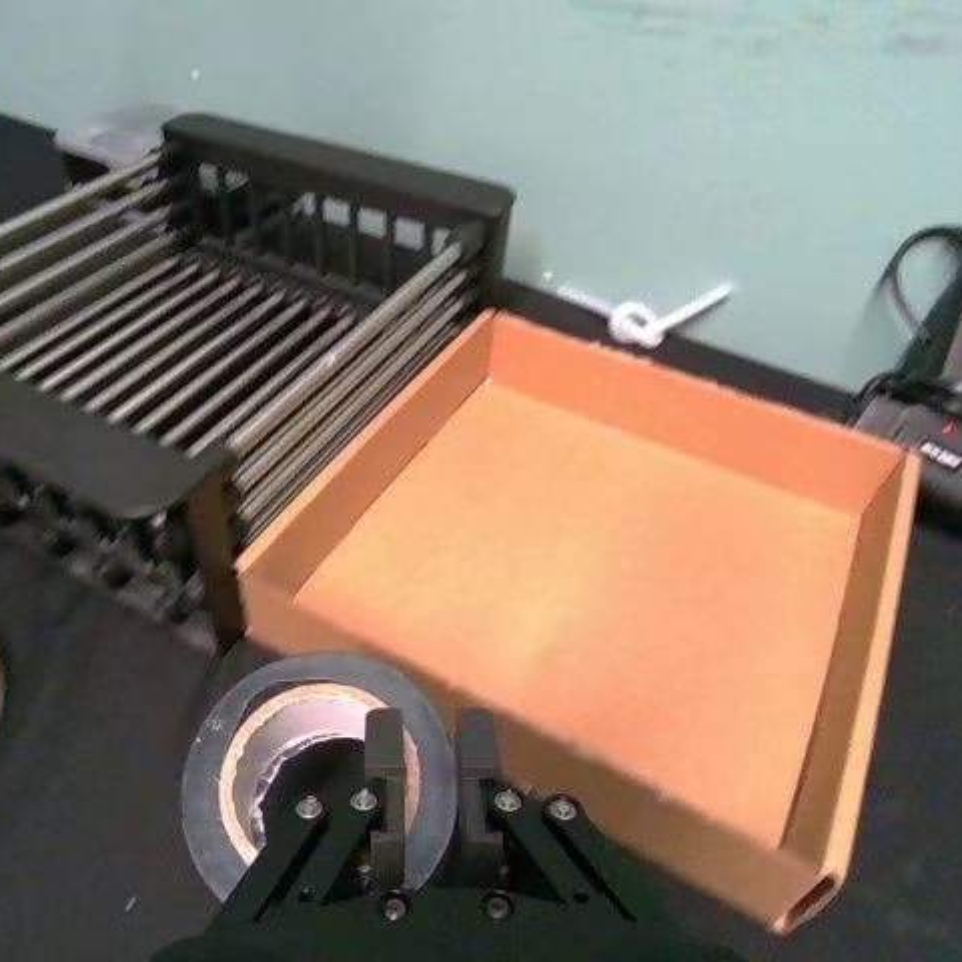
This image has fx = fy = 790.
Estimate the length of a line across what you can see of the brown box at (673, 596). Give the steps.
Actual size ≈ 20.4 cm
Edges: (369, 425), (876, 711)
Size in the image = sqrt((876 - 369)^2 + (711 - 425)^2) = 582 px
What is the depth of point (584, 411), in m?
0.40
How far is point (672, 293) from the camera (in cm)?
45.3
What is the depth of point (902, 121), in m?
0.34
